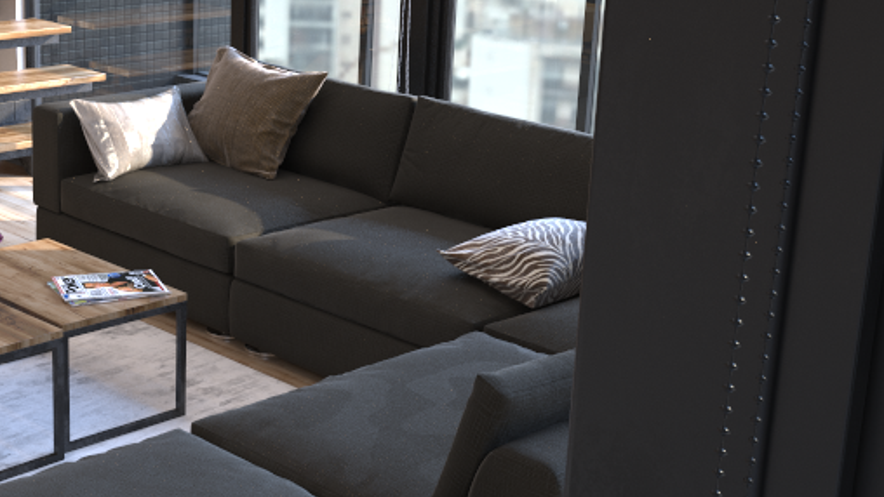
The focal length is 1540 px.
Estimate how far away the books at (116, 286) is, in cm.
411.2
